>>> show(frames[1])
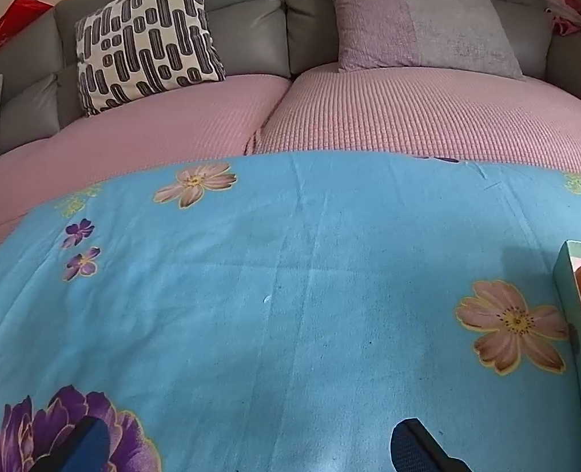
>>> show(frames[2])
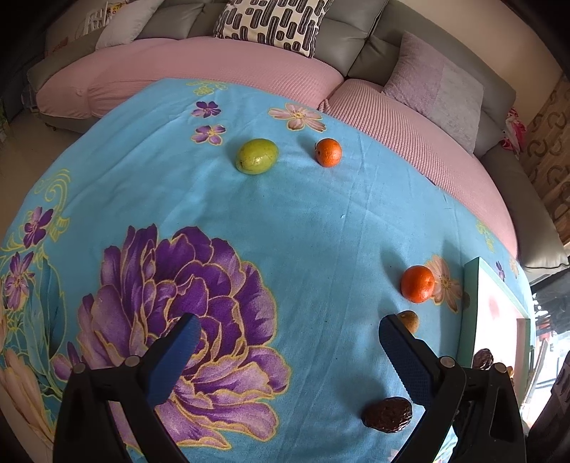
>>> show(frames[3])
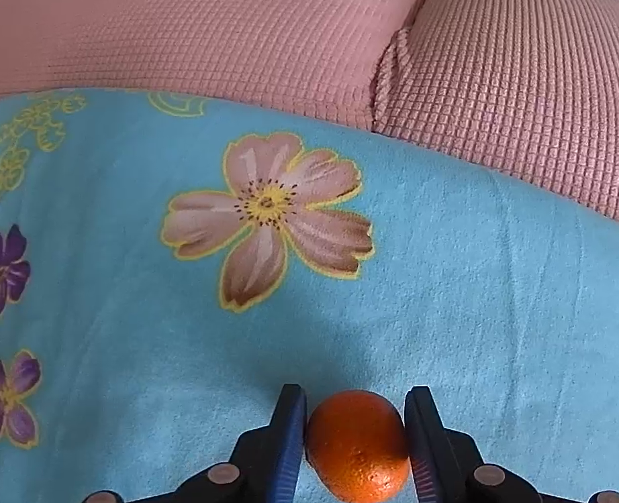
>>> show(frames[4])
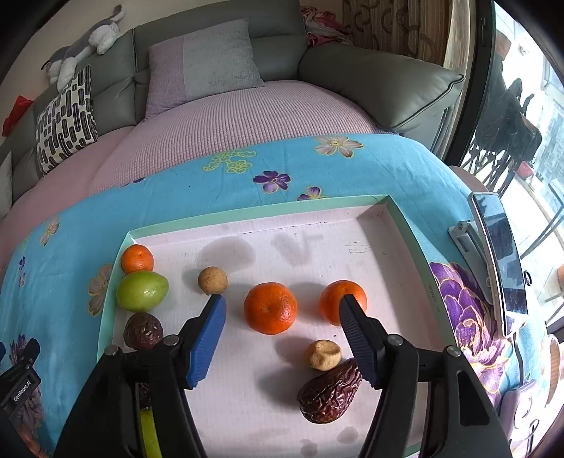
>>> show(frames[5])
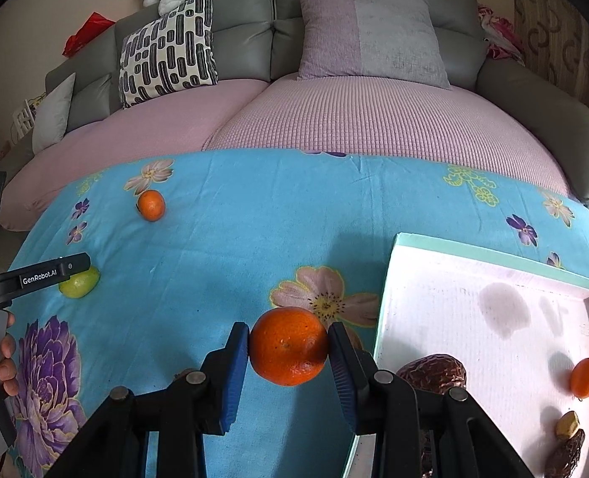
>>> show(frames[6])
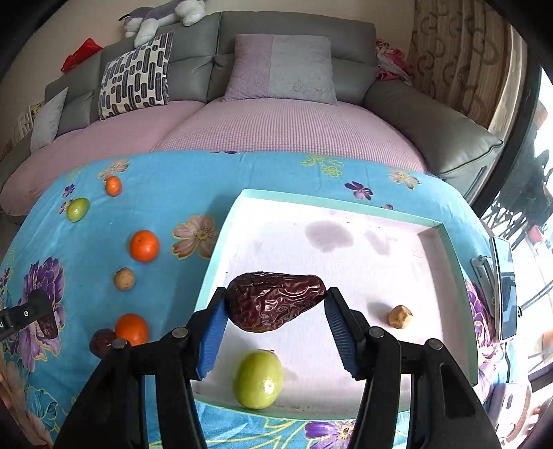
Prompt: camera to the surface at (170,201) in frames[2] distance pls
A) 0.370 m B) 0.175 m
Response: B

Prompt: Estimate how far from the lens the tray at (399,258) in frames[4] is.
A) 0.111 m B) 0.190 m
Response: B

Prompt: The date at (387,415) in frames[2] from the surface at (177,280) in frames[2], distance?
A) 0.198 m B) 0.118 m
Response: A

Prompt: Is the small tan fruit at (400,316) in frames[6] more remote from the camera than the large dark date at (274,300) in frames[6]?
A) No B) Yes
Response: B

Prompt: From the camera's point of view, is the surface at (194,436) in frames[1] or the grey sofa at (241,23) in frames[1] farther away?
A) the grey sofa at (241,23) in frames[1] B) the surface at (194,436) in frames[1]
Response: A

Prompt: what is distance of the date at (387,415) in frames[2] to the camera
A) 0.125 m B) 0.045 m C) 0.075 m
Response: A

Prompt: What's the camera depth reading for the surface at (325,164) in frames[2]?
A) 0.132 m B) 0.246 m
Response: B

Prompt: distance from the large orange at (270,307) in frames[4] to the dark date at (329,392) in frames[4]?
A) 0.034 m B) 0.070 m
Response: B

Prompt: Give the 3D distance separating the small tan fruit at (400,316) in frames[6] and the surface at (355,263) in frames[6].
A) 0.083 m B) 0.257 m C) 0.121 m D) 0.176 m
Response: A

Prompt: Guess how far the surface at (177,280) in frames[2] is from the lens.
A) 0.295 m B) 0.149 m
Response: B

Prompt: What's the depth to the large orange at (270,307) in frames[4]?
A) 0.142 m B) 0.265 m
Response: A

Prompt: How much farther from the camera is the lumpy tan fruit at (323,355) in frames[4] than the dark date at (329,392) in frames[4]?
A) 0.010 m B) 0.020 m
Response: B

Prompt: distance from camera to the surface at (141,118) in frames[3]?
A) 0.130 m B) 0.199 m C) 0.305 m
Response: B

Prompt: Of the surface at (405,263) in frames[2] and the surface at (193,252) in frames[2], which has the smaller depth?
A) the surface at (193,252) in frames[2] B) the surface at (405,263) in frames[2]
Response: A

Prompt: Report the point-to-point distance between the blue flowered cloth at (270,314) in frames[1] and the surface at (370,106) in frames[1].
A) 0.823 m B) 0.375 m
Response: B

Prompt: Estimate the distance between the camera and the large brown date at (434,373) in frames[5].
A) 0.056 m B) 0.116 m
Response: B

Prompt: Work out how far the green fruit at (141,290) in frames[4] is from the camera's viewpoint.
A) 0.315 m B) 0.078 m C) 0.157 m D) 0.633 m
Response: C

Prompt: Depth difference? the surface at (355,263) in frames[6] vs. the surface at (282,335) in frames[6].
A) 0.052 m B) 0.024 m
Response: A

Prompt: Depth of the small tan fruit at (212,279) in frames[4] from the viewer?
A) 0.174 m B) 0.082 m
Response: A

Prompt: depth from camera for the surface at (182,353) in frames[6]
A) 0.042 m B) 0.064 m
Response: B

